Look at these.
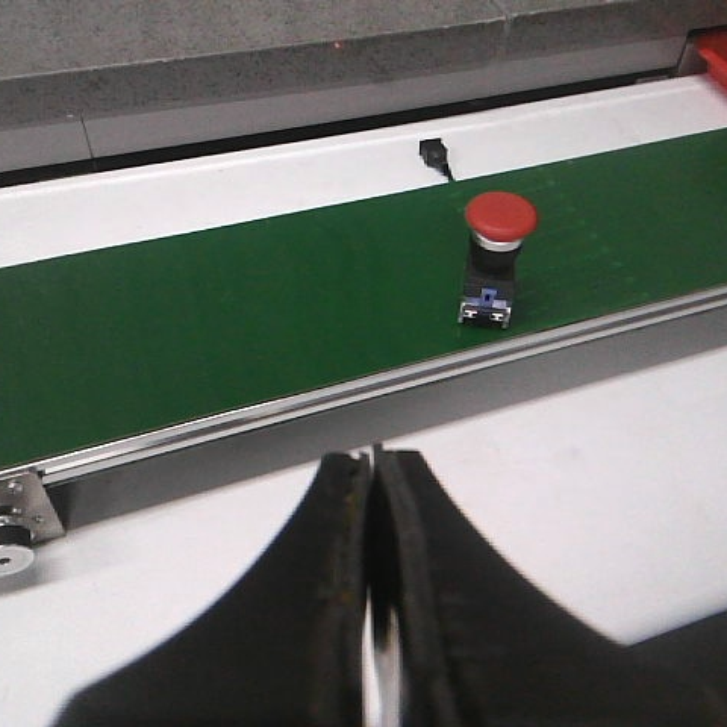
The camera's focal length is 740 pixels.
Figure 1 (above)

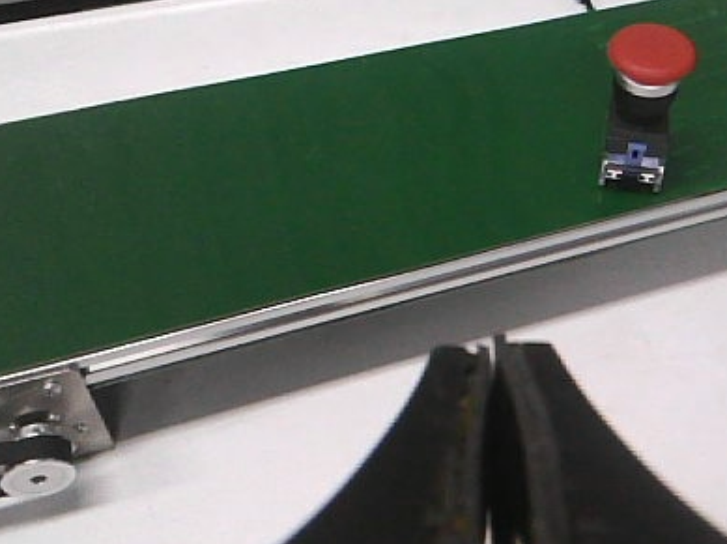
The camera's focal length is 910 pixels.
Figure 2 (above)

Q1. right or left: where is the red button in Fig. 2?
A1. right

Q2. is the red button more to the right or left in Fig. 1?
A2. right

